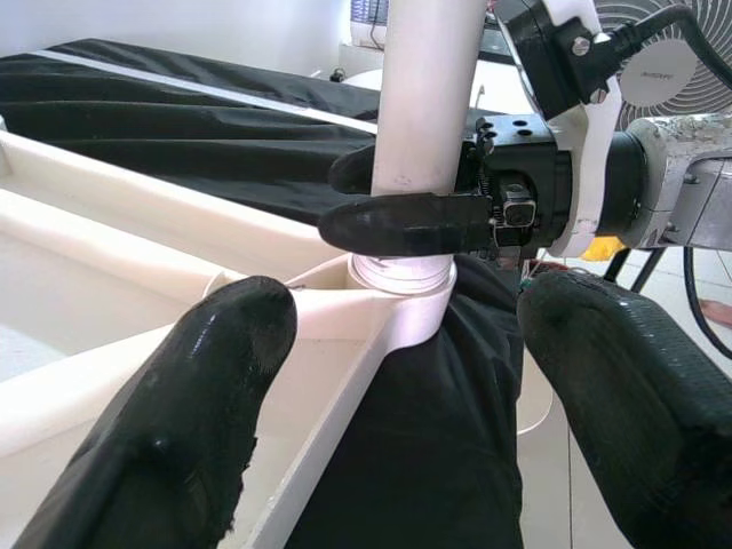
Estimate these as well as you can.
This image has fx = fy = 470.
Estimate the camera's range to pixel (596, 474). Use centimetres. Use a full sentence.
From the lens, pixel (596, 474) is about 7.4 centimetres away.
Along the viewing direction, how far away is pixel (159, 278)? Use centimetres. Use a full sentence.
The camera sees pixel (159, 278) at a depth of 19.7 centimetres.
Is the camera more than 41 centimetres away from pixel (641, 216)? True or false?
False.
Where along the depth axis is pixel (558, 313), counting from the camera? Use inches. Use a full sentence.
The estimated depth of pixel (558, 313) from the camera is 3.3 inches.
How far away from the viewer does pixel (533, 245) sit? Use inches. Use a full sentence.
Pixel (533, 245) has a depth from the camera of 7.2 inches.
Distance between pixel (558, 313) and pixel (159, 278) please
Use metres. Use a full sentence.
Pixel (159, 278) lies at a distance from pixel (558, 313) of about 0.167 metres.
